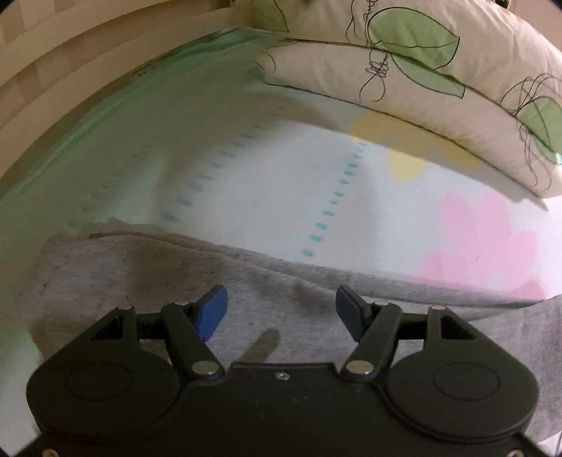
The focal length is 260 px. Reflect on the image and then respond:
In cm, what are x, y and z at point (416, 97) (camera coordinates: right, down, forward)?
(19.1, -19.9, 31.6)

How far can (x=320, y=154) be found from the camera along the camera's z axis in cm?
28.3

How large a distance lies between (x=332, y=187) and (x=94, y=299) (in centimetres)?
23.7

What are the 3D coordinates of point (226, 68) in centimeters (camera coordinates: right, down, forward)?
(-11.6, -31.6, 42.7)

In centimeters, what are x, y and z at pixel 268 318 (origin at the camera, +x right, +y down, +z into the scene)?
(-1.2, 5.9, 17.1)

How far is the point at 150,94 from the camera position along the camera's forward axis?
0.372m

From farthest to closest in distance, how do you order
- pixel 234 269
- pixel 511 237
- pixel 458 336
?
pixel 511 237 > pixel 234 269 > pixel 458 336

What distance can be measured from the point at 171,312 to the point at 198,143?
248mm

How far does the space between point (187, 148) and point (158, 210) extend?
3.80 inches

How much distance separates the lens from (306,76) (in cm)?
36.8

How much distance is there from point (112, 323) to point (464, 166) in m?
0.398

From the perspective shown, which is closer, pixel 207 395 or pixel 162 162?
pixel 207 395

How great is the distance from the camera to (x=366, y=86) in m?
0.338

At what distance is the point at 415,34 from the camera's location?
0.860 feet

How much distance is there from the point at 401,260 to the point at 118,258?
0.236m

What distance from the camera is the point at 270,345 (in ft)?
0.528

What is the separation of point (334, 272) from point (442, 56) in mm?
350

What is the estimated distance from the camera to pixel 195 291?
0.172 metres

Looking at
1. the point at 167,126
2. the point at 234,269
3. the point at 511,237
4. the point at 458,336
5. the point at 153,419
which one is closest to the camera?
the point at 153,419

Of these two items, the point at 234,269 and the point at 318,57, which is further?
the point at 318,57

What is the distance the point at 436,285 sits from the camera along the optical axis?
19.2 centimetres

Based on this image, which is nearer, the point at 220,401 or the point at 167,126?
the point at 220,401

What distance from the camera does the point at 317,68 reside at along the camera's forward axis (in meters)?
0.358
